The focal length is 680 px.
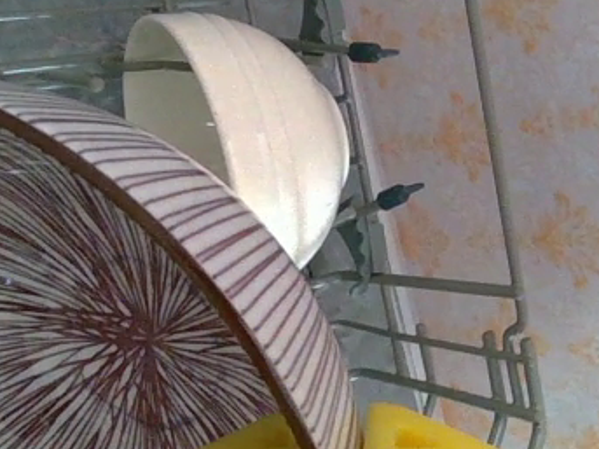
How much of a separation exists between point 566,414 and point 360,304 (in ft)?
0.517

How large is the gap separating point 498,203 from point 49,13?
28.1 cm

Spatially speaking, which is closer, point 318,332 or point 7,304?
point 318,332

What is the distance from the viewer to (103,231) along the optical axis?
0.123m

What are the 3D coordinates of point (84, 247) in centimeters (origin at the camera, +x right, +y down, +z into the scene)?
(-3.8, 0.4, 12.7)

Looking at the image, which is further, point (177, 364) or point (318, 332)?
point (177, 364)

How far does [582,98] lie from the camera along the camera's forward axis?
1.190 ft

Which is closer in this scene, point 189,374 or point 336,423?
point 336,423

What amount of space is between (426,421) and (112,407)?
78 millimetres

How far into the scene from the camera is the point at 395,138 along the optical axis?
0.486 meters

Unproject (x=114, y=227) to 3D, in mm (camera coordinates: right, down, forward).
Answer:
(-32, 0, 122)

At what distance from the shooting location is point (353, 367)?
0.423m

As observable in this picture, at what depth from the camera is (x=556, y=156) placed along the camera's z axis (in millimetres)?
388

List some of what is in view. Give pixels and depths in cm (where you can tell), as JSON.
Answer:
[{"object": "cream bowl", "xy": [254, 121]}, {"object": "brown-striped bowl", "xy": [16, 329], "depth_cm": 13.8}]

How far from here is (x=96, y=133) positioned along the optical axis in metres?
0.076

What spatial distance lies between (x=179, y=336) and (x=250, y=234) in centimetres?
5.6

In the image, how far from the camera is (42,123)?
7.1 centimetres

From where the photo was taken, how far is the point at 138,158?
7.7cm
